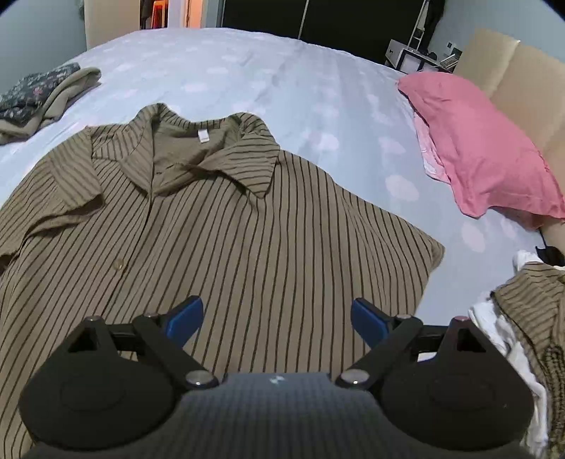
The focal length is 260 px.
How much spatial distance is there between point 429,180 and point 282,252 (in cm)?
35.0

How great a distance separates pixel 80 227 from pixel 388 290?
39.5 cm

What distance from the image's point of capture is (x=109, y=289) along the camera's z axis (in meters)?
0.25

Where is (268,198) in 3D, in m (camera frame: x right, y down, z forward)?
(-0.012, -0.051, 0.331)

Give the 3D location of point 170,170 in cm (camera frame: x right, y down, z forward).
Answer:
(-15.3, -9.7, 34.2)

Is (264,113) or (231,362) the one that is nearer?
(231,362)

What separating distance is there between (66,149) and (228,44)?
83.6cm

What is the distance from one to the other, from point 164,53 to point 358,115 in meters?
0.79

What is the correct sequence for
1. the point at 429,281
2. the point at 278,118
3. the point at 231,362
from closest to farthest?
the point at 231,362 → the point at 429,281 → the point at 278,118

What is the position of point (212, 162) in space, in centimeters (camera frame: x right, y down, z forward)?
(-9.4, -10.8, 35.5)

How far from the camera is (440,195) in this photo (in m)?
0.42

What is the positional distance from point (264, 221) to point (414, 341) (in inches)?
9.85

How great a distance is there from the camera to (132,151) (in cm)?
36.2

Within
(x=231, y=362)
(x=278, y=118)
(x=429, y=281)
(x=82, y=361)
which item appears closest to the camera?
(x=82, y=361)

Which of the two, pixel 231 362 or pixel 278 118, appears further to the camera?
pixel 278 118

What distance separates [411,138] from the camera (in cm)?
53.5

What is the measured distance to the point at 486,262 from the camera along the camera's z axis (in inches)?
13.63

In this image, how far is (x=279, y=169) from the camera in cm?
37.3

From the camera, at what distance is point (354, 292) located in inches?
10.85

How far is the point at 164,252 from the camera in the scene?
0.941ft

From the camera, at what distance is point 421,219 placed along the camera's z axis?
380 millimetres

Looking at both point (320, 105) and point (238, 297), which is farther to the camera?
point (320, 105)

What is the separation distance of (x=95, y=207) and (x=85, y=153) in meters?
0.12
